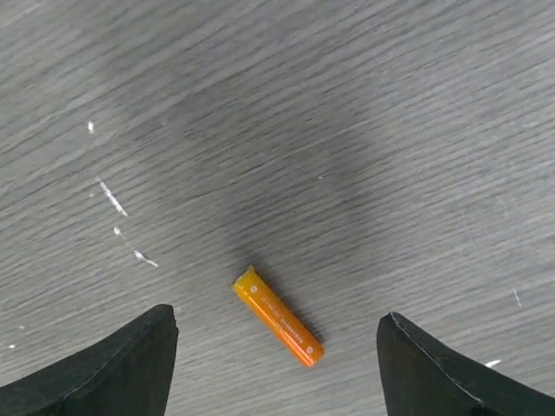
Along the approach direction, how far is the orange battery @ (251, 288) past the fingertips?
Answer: It's 2.2 cm.
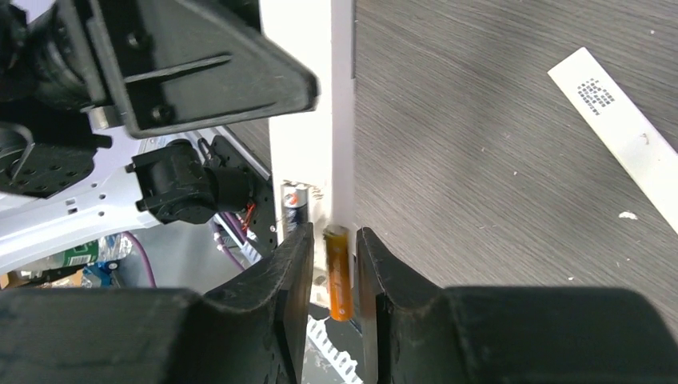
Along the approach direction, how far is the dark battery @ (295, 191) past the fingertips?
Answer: It's 1.0 cm.
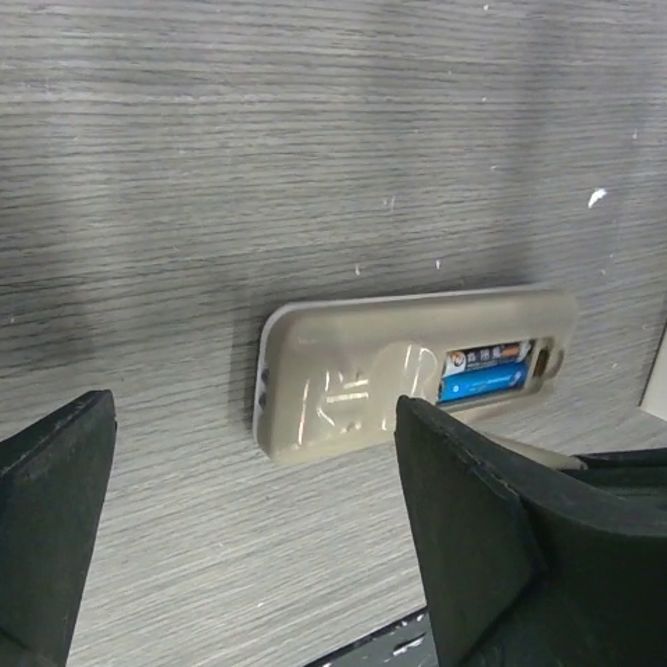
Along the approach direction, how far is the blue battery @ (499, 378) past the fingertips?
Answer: It's 4.2 cm.
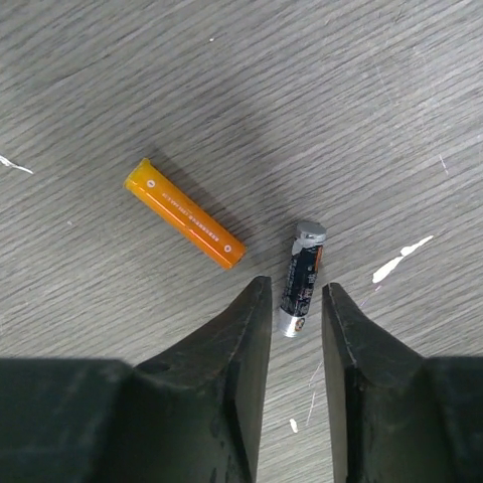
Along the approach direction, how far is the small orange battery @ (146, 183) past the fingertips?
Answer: It's 1.4 cm.
